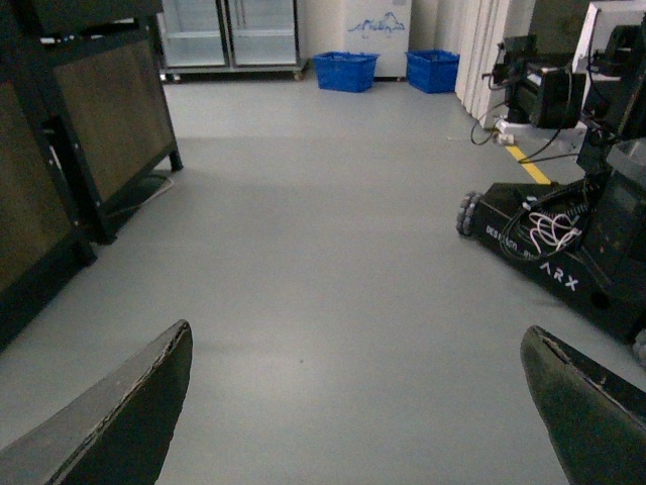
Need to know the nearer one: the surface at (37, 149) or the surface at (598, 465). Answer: the surface at (598, 465)
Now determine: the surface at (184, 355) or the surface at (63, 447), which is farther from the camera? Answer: the surface at (184, 355)
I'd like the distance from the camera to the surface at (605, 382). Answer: 77 millimeters
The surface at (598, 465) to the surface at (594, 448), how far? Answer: 3 millimeters
